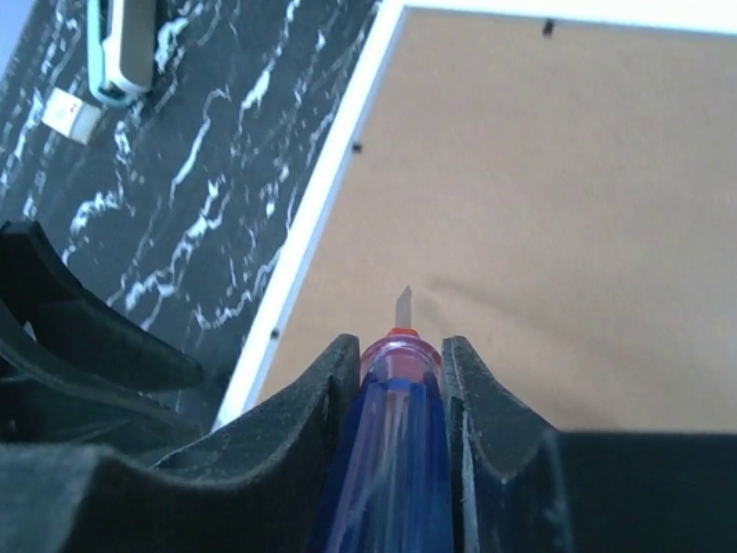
The panel at (700, 244) — depth? Report lengths in centimetres. Round it. Digits only.
20
Check: the spot at pixel (201, 134) nearer than 61 cm to camera?
yes
Would you say the blue screwdriver at (390, 492) or the spot at pixel (268, 185) is farther from the camera?
spot at pixel (268, 185)
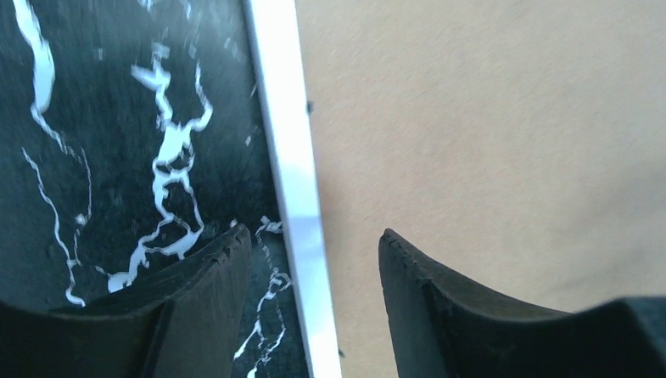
The back panel at (492, 110) — depth? Report lengths in centimetres. Round it. Digits only.
19
Check: the spot at pixel (245, 27) nearer than 30 cm to camera?
yes
Would you say the spot at pixel (577, 26) or the spot at pixel (204, 173) is farther from the camera?
spot at pixel (577, 26)
